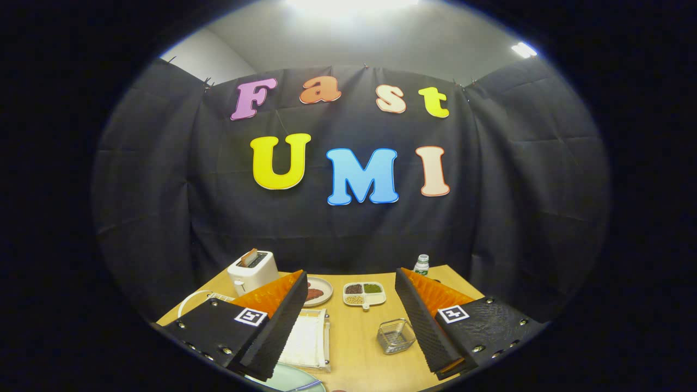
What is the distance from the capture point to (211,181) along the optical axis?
28.78 inches

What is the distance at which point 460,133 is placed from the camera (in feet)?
2.699

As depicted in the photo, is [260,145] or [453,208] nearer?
[260,145]

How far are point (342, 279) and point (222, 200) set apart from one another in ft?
2.460

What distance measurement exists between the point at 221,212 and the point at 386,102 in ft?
3.621

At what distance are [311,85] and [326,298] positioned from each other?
3.775ft

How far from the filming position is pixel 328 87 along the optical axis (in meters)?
0.761

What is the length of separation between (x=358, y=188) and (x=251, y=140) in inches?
24.29

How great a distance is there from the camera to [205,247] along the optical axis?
2.457 ft

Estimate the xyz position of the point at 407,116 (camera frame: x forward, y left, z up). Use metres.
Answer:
(0.813, -0.283, 0.529)

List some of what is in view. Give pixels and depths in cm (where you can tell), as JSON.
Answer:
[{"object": "thin shiny strip", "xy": [308, 385]}, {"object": "divided dish", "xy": [364, 294], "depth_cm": 56.3}, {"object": "wooden table", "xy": [359, 348]}, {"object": "white toaster", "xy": [252, 270], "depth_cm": 46.8}, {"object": "small bottle", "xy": [421, 264], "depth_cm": 51.6}, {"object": "pale glass plate", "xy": [283, 379]}]

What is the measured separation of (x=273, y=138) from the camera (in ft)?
2.503

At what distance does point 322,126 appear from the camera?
784mm

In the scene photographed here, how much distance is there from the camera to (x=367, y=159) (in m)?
0.816

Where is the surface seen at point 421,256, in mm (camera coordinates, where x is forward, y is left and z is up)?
(530, -222, -201)

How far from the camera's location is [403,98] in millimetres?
802
